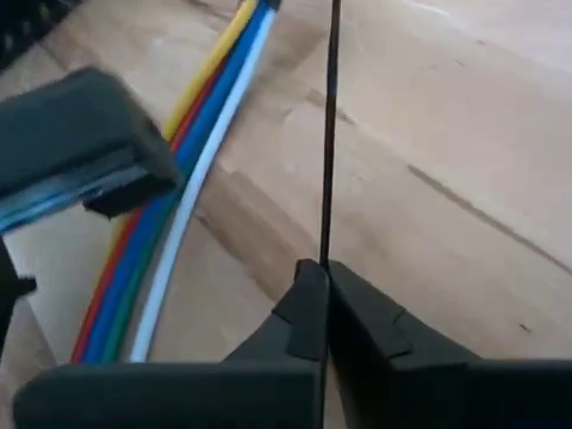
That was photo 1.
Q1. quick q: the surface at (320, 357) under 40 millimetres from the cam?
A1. no

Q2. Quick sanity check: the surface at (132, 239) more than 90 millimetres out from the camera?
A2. yes

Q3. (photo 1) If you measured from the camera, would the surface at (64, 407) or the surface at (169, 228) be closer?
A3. Looking at the surface at (64, 407) and the surface at (169, 228), what sits nearer the lens is the surface at (64, 407).

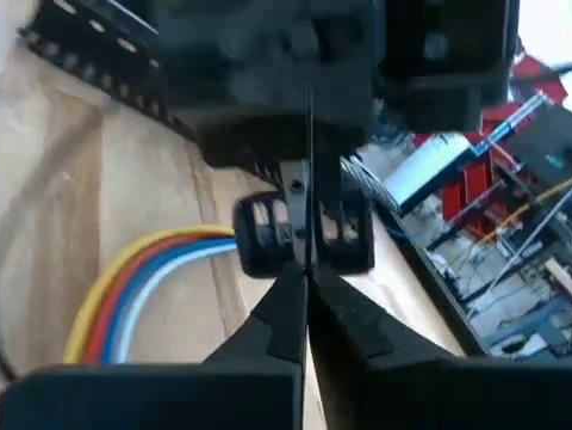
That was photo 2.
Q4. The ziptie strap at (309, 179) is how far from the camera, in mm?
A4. In this image, the depth of the ziptie strap at (309, 179) is roughly 150 millimetres.

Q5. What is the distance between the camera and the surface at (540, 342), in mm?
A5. Along the camera's viewing axis, the surface at (540, 342) is 2627 millimetres out.

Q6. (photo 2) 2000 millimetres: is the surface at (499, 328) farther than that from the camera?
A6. yes

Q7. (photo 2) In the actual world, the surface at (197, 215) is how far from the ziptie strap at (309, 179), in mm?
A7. Taking depth into account, the surface at (197, 215) and the ziptie strap at (309, 179) are 142 millimetres apart.

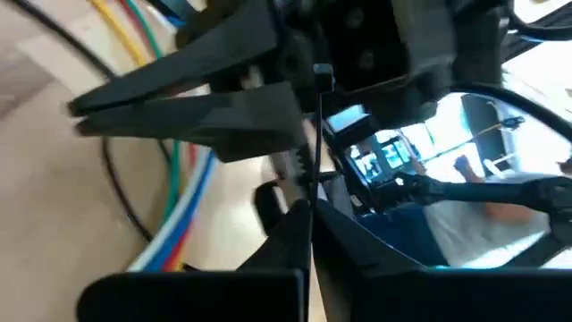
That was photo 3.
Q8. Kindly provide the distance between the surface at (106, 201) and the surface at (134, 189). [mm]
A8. The 3D distance between the surface at (106, 201) and the surface at (134, 189) comes to 17 millimetres.

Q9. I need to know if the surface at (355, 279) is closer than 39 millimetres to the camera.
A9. no

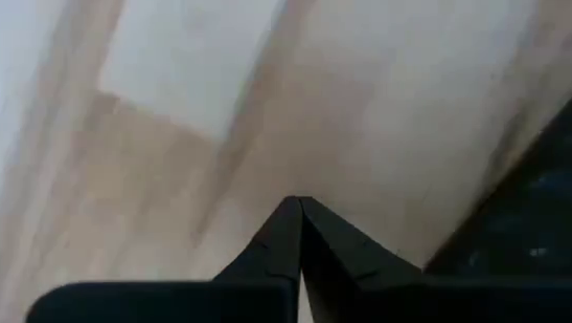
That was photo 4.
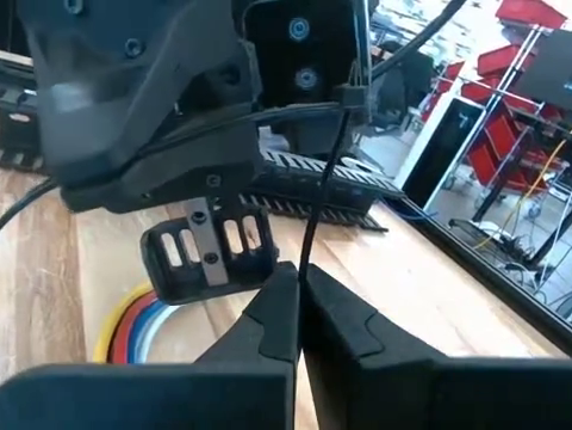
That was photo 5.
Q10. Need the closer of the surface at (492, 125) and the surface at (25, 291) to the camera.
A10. Looking at the surface at (492, 125) and the surface at (25, 291), the camera sits closer to the surface at (25, 291).

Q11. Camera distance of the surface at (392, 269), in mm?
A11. From where the picture was taken, the surface at (392, 269) is about 396 millimetres away.

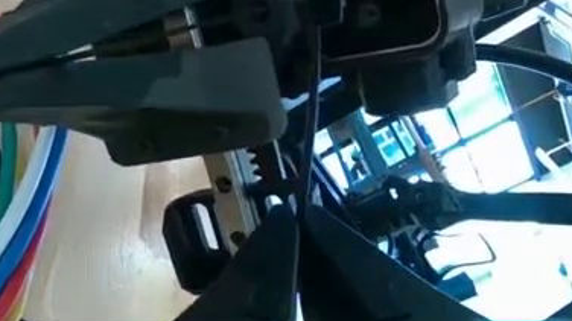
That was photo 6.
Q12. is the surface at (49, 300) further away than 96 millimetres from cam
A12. yes

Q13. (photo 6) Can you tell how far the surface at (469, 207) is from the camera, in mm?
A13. Along the camera's viewing axis, the surface at (469, 207) is 717 millimetres out.

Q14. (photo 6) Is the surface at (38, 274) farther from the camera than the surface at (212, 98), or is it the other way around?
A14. Looking at the surface at (38, 274) and the surface at (212, 98), the one further back is the surface at (38, 274).

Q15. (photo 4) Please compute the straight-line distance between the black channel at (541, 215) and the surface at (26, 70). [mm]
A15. As the crow flies, the black channel at (541, 215) to the surface at (26, 70) is 158 millimetres.

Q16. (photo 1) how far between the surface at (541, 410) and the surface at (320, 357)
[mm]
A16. The distance separating the surface at (541, 410) and the surface at (320, 357) is roughly 31 millimetres.

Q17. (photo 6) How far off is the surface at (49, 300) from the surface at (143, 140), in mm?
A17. Between the surface at (143, 140) and the surface at (49, 300), the distance is 81 millimetres.

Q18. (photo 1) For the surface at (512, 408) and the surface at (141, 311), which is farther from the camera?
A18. Between the surface at (512, 408) and the surface at (141, 311), the object deeper in the scene is the surface at (141, 311).

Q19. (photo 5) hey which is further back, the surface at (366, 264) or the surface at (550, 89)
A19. Comparing how far the surface at (366, 264) and the surface at (550, 89) are from the camera, the farther is the surface at (550, 89).

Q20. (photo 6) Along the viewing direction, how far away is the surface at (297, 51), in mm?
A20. Along the camera's viewing axis, the surface at (297, 51) is 144 millimetres out.

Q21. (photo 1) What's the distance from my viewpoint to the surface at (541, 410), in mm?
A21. The z-distance from the camera to the surface at (541, 410) is 35 millimetres.

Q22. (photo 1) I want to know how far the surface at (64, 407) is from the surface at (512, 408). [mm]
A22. Straight-line distance, the surface at (64, 407) to the surface at (512, 408): 41 millimetres.

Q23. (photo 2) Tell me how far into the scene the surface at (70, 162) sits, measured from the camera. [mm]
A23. The photo places the surface at (70, 162) at a depth of 221 millimetres.

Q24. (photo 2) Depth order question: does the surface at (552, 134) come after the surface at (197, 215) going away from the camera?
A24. yes

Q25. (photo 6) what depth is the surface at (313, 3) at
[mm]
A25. From the look of it, the surface at (313, 3) is 144 millimetres from the camera.

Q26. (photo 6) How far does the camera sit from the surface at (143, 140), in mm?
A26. The photo places the surface at (143, 140) at a depth of 142 millimetres.

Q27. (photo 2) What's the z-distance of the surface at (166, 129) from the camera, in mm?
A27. The z-distance from the camera to the surface at (166, 129) is 329 millimetres.

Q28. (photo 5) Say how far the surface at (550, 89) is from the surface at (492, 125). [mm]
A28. From the surface at (550, 89) to the surface at (492, 125) it is 573 millimetres.

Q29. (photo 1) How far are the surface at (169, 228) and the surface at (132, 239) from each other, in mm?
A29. Straight-line distance, the surface at (169, 228) to the surface at (132, 239): 13 millimetres.

